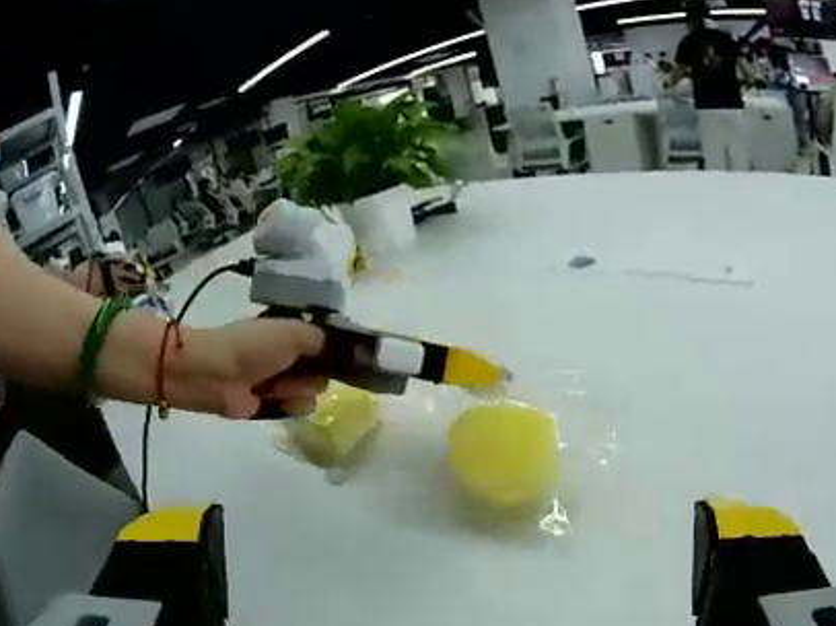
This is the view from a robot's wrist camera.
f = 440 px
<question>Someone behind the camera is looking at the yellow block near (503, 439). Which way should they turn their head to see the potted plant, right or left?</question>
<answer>left</answer>
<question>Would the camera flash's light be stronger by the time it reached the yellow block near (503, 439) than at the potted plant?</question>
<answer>yes</answer>
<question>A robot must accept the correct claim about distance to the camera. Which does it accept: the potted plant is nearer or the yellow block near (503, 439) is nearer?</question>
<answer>the yellow block is nearer</answer>
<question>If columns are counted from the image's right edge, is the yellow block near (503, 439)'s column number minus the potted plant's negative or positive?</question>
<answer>negative</answer>
